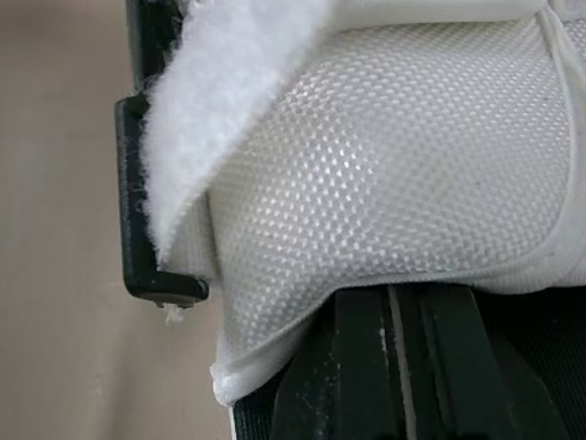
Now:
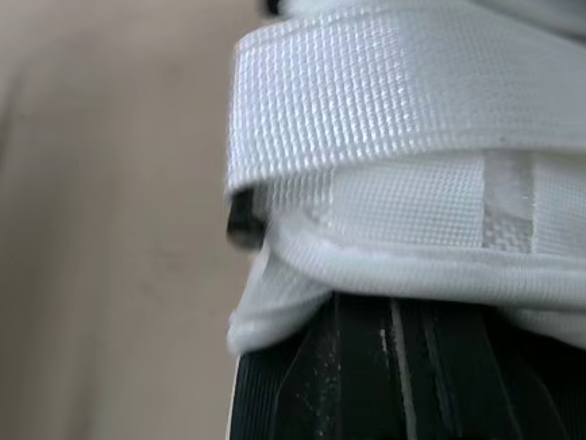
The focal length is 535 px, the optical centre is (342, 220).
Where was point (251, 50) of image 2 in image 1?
moved
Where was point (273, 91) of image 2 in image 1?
moved
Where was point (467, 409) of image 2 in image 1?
on the gripper
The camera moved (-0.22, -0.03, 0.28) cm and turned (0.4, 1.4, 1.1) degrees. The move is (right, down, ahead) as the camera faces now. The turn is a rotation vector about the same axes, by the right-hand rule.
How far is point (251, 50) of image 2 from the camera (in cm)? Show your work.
In image 1: it moved, so can't triangulate
Estimated depth: about 7.0 cm
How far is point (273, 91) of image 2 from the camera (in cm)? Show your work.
In image 1: it moved, so can't triangulate
Estimated depth: about 6.7 cm
